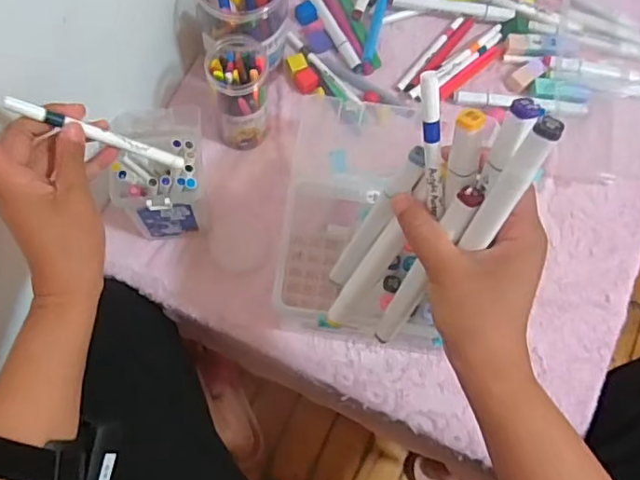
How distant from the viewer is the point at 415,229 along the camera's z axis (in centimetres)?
35.0

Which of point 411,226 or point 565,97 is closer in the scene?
point 411,226

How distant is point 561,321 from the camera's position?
1.987 feet

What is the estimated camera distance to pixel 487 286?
329 mm

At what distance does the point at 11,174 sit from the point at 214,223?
11.30 inches

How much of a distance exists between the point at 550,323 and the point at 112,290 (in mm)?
458

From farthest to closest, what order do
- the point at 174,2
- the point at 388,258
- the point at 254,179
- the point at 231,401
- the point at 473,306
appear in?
the point at 231,401, the point at 254,179, the point at 174,2, the point at 388,258, the point at 473,306

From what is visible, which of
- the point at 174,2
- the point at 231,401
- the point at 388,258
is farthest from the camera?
the point at 231,401

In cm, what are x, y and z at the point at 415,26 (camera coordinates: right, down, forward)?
(11.3, -26.2, 70.6)

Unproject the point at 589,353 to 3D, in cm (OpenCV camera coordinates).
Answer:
(26.5, 11.4, 60.2)

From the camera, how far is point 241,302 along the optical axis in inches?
23.04

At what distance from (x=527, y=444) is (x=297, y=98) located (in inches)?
17.85

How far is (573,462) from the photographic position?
32.6cm

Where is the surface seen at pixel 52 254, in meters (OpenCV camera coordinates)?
(-0.175, 0.010, 0.345)

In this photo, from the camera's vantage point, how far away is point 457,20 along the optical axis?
0.709 meters

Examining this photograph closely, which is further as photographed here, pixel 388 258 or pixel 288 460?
pixel 288 460

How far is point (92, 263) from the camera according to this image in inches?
14.20

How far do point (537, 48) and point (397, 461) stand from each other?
70.6 cm

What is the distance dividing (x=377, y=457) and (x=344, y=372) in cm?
51.2

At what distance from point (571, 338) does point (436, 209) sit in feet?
1.070

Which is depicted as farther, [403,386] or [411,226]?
[403,386]

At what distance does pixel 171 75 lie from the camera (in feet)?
2.076

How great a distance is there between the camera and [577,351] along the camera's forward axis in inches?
23.66
